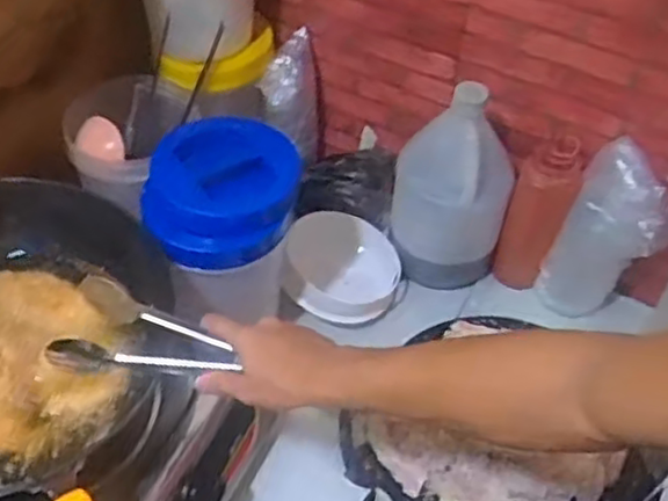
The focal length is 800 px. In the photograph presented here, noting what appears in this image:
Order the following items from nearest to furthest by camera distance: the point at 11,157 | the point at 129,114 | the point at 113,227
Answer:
1. the point at 113,227
2. the point at 129,114
3. the point at 11,157

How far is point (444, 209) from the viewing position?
0.94m

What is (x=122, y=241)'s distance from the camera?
848mm

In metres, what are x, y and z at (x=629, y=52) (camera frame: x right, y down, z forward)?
(0.307, -0.206, 0.825)

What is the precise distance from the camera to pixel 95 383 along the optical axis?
2.591 feet

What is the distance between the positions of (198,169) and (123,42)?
1.007 ft

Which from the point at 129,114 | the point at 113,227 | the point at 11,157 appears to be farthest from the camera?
the point at 11,157

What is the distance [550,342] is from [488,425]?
7.0cm

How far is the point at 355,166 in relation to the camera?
3.626ft

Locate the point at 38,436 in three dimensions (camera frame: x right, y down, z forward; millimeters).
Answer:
(-278, 175, 754)

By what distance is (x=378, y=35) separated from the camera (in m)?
1.00

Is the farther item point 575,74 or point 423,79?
point 423,79

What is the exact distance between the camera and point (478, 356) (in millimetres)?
568

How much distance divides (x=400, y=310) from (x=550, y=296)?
7.54 inches

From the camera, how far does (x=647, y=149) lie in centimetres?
87.6

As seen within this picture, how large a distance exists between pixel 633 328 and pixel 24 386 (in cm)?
74.4

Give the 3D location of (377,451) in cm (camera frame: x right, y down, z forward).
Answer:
(4.9, 22.9, 90.9)

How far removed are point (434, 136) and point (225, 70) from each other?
286 millimetres

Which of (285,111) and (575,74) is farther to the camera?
(285,111)

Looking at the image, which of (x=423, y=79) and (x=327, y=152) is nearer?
(x=423, y=79)

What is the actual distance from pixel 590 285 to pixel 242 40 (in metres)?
0.54

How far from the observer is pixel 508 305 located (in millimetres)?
1031

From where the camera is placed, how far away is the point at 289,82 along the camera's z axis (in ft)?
3.40
